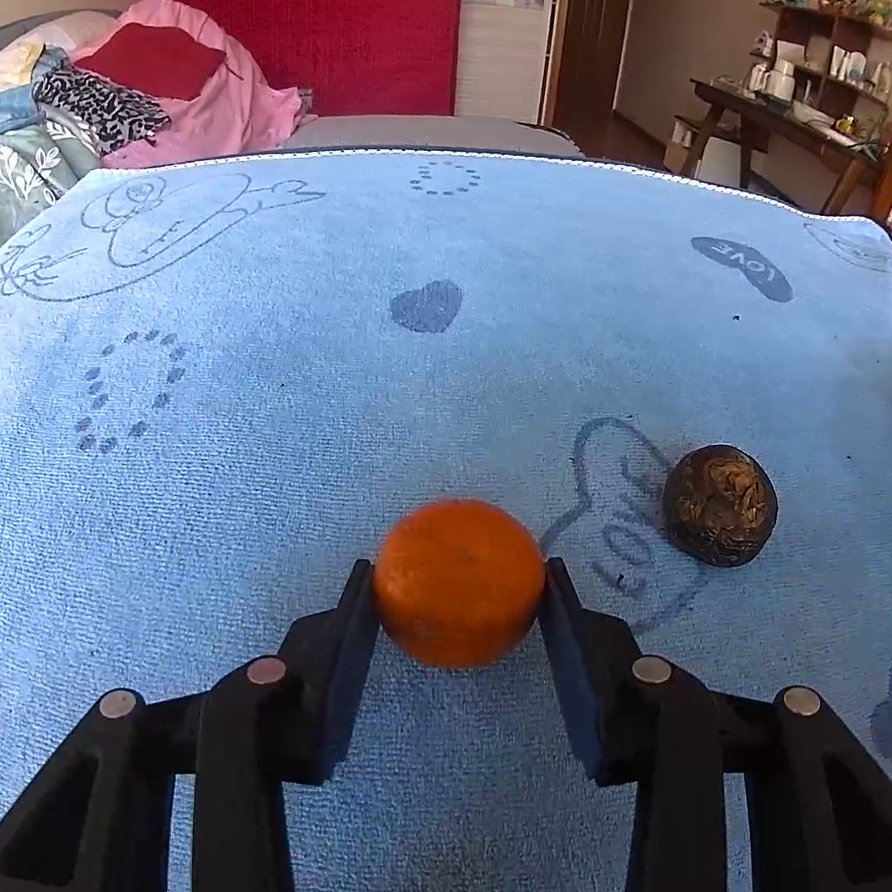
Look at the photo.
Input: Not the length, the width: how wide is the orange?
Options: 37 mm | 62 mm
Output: 37 mm
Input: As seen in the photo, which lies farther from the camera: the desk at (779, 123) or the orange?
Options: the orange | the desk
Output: the desk
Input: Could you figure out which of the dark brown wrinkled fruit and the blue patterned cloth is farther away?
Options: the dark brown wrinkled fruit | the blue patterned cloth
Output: the blue patterned cloth
